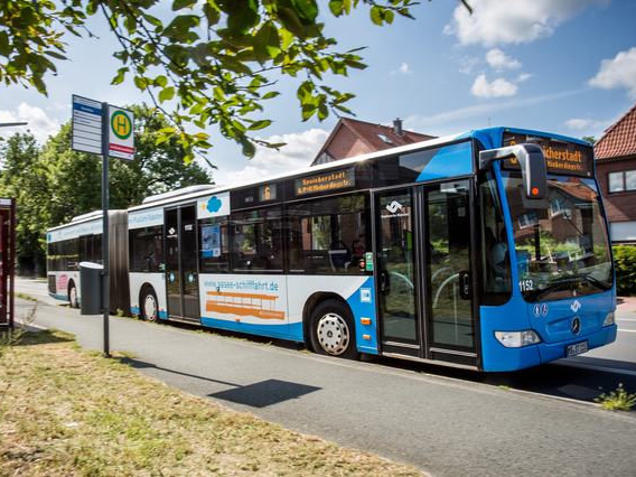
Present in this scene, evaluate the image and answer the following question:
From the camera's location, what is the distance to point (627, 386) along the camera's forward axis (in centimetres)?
572

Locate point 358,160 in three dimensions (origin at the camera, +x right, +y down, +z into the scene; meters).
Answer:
(0.58, -1.11, 7.22)

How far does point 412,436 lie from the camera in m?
4.19

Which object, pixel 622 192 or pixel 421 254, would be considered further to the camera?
pixel 622 192

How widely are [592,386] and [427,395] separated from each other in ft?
6.68

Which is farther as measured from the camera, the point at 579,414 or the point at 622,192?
the point at 622,192

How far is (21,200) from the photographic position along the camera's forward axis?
4231 centimetres

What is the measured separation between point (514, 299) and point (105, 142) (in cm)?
605

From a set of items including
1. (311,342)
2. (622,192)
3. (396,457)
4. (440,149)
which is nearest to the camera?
(396,457)

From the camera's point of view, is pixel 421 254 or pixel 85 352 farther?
pixel 85 352

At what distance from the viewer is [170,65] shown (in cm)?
398

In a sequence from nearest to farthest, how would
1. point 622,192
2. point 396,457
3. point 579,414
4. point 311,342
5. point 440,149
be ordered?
1. point 396,457
2. point 579,414
3. point 440,149
4. point 311,342
5. point 622,192

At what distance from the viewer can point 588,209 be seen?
6303 millimetres

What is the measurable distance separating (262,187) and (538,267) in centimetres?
500

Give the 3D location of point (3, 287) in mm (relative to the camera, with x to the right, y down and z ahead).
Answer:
(-6543, 1015, 10652)

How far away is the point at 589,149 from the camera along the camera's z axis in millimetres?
6617

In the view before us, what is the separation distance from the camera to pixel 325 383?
19.4ft

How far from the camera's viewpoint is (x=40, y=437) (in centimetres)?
403

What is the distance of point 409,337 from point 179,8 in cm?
481

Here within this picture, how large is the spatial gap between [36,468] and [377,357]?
5175 millimetres

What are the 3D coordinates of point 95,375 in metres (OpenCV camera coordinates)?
(-2.76, 1.70, 6.33)

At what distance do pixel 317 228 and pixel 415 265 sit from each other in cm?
198

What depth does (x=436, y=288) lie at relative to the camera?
6.11m
